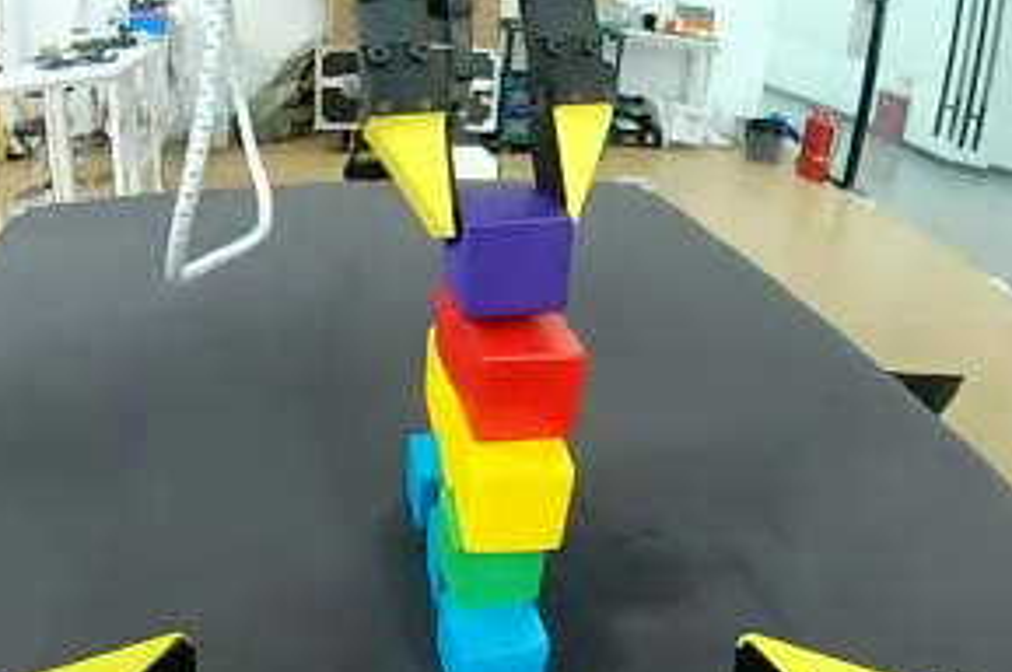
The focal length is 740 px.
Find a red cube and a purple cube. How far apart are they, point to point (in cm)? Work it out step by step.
Red cube: pixel (520, 369), depth ≈ 20.7 cm
Purple cube: pixel (513, 253), depth ≈ 20.2 cm
Difference across the image ≈ 3.2 cm
Depth difference = 20.7 - 20.2 = 0.5 cm
Straight-line distance = √(difference across the image² + depth difference²) = √(3.2² + 0.5²) = 3.2 cm
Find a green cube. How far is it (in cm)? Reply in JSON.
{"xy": [481, 579], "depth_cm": 22.8}
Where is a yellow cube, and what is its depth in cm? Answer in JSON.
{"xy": [513, 484], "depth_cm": 20.8}
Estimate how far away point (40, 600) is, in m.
0.248
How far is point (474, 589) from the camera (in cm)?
23.0
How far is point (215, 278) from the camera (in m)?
0.514
